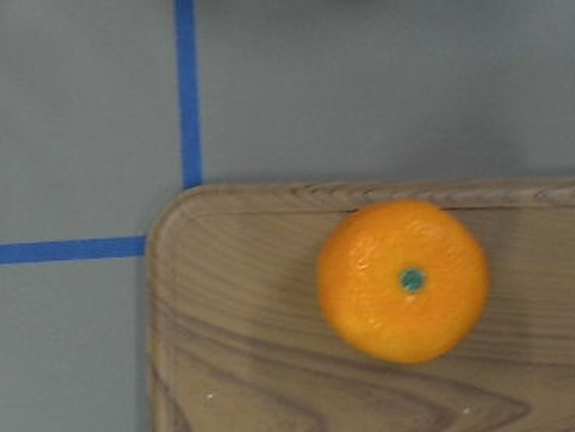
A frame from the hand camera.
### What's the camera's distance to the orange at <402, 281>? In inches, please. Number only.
11.8

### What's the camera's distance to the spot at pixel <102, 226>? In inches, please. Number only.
14.0

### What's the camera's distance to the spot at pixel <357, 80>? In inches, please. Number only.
14.5

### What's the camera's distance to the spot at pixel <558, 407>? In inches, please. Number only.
13.9

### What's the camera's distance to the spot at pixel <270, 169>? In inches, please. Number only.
14.3

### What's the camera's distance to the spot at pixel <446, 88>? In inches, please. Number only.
14.6

